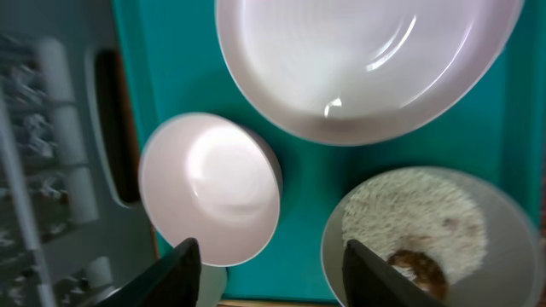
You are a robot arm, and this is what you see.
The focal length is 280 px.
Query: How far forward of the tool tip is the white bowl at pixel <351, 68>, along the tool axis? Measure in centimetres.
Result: 13.9
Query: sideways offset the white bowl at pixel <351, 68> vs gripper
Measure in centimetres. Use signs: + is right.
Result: +5.9
